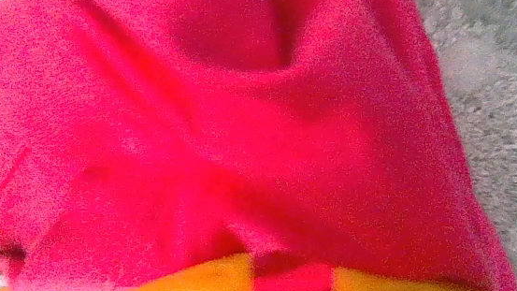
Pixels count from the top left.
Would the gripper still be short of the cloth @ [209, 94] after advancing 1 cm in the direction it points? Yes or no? yes
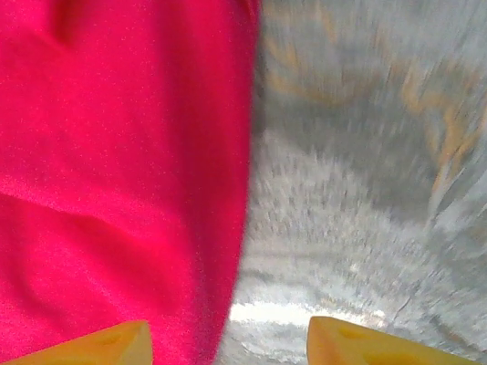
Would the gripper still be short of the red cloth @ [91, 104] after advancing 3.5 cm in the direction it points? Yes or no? yes
